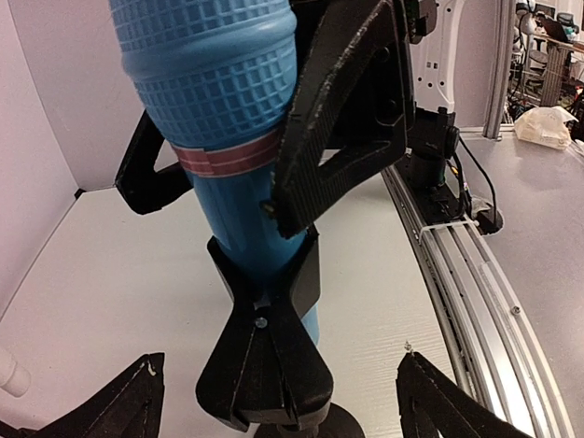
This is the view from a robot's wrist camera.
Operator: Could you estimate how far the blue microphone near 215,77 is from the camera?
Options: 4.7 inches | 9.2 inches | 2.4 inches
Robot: 2.4 inches
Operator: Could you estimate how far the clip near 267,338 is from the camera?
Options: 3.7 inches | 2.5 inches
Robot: 3.7 inches
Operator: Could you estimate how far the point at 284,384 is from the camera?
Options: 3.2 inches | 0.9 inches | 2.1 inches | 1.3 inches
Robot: 3.2 inches
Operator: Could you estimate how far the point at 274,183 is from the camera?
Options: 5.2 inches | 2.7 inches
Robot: 2.7 inches
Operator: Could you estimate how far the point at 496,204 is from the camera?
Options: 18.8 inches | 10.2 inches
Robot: 18.8 inches
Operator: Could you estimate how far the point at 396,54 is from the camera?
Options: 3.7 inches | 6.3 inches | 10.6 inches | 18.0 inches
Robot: 3.7 inches
